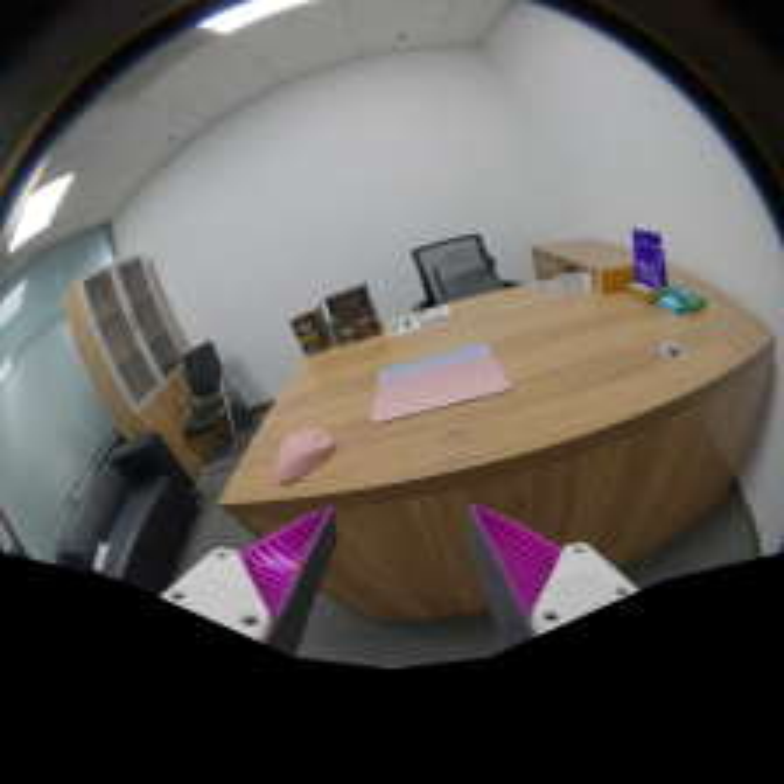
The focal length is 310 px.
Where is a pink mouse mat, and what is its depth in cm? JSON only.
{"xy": [442, 386], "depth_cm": 58.8}
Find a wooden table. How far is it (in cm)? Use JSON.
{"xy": [526, 404], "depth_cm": 46.5}
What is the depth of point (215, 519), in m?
1.55
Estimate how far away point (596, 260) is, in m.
1.02
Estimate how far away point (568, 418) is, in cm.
40.2
